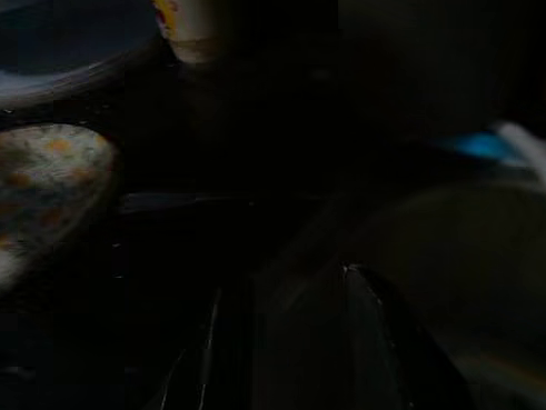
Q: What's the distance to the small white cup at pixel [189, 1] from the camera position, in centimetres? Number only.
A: 40.3
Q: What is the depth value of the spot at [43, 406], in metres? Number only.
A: 0.188
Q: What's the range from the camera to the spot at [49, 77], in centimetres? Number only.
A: 43.2
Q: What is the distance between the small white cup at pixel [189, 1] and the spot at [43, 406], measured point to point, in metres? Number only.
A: 0.344
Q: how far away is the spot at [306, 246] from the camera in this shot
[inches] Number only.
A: 9.6
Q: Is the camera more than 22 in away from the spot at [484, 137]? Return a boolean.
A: false
